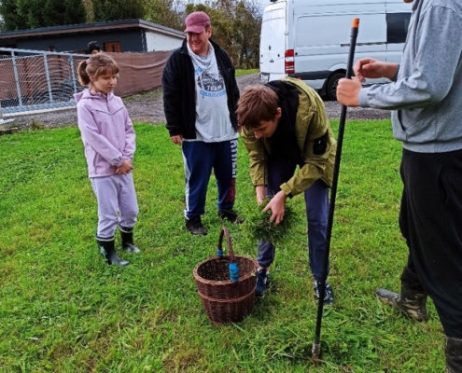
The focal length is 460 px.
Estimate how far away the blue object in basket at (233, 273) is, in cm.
255.9
